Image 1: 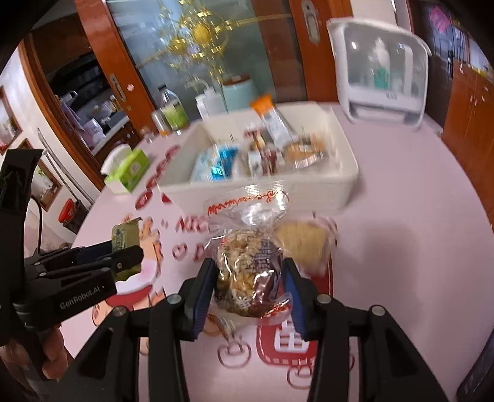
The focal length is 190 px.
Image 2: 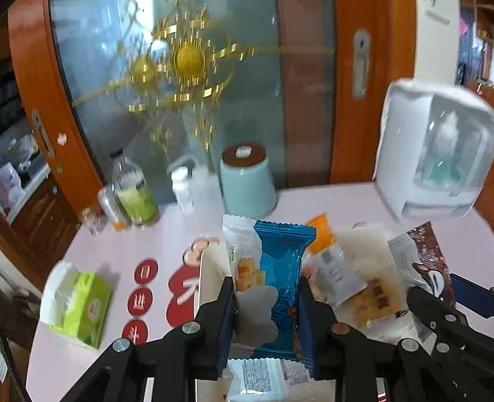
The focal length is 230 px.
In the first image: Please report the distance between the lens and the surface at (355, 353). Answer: Around 14 centimetres.
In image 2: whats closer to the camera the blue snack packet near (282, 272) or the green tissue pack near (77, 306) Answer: The blue snack packet.
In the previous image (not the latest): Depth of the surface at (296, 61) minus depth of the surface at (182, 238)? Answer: Around 17 centimetres.
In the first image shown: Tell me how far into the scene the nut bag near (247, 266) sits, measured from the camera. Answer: Around 11 centimetres.
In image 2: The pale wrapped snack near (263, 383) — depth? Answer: Around 20 centimetres.
